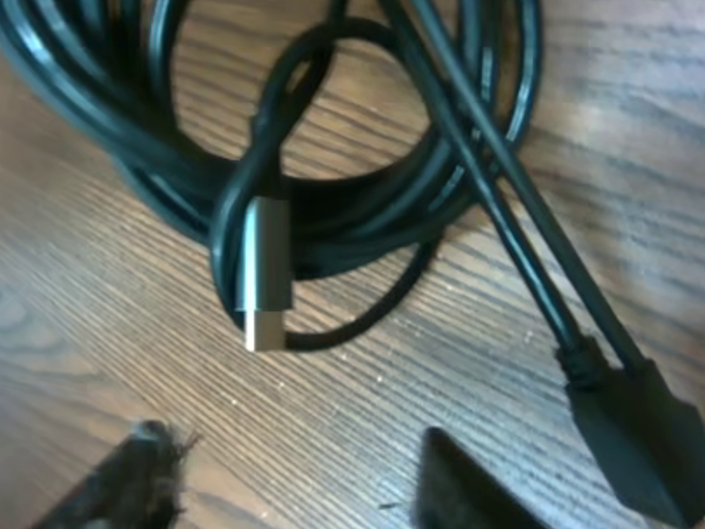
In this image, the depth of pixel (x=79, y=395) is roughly 0.259 meters.
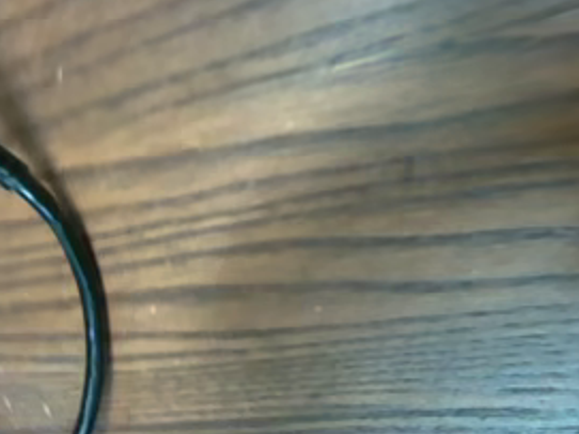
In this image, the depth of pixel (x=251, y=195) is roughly 0.148 meters.
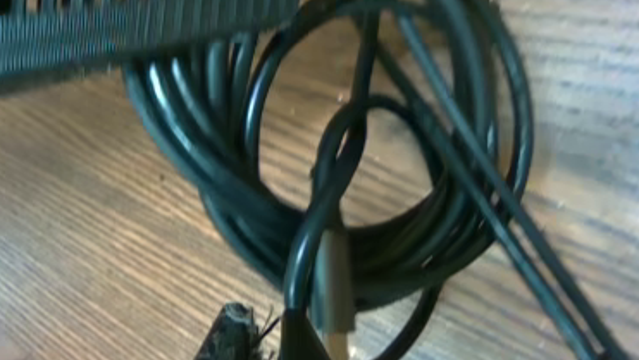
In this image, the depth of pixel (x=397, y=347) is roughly 0.177 meters.
